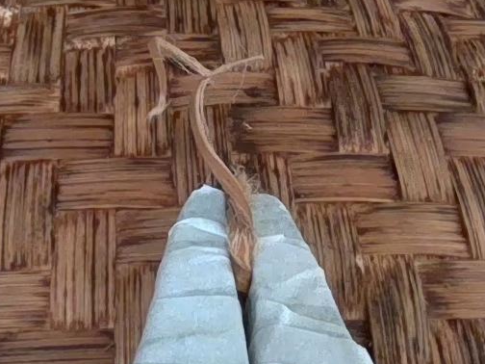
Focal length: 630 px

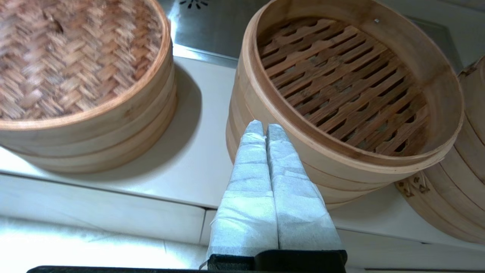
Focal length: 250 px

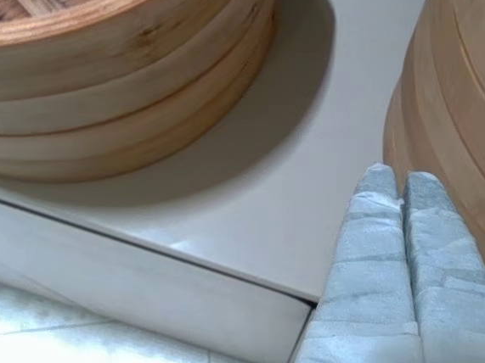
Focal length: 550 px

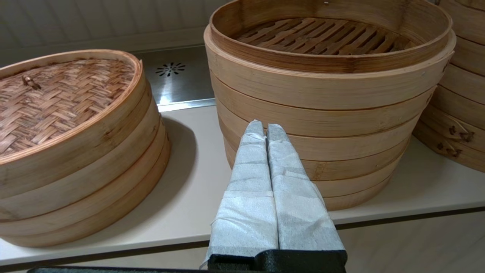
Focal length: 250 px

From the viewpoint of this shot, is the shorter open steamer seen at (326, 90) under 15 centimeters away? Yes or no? No.
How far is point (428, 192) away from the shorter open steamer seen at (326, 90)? 24.8 centimeters.
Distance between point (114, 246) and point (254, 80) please 28.1 centimeters.
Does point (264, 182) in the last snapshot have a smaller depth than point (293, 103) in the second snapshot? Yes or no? Yes.
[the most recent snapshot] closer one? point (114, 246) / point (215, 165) Point (114, 246).
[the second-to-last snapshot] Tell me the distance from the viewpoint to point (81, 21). 24.3 centimeters.
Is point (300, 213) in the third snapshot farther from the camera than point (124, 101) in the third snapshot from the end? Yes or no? Yes.
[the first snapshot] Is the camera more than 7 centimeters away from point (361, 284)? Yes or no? Yes.
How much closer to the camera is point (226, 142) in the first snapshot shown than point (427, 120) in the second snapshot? 15.8 centimeters.
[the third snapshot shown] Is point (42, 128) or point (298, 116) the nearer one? Point (42, 128).
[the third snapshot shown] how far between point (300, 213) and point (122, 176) 12.0 centimeters.
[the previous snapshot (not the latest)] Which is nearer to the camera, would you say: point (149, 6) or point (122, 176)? Point (149, 6).
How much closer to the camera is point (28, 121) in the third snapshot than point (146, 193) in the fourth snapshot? 5.9 centimeters.
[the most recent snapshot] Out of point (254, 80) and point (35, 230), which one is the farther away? Point (35, 230).
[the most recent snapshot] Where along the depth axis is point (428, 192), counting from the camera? 33.0 centimeters.
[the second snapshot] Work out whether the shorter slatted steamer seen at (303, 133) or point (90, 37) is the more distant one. Point (90, 37).
